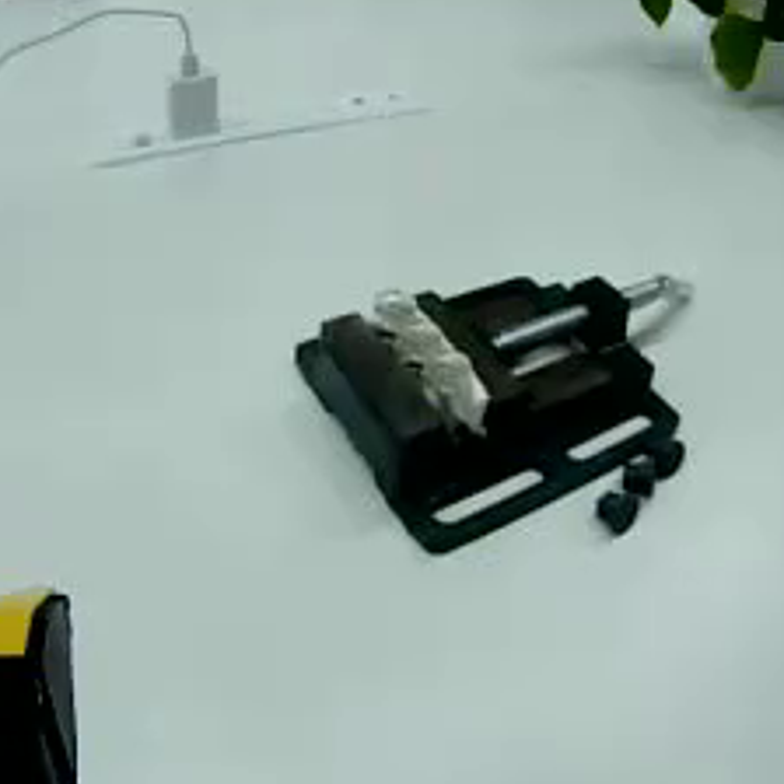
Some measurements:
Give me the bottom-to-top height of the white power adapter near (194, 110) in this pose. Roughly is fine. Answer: I'd say 53 mm.
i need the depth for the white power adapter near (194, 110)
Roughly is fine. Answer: Its depth is about 524 mm.
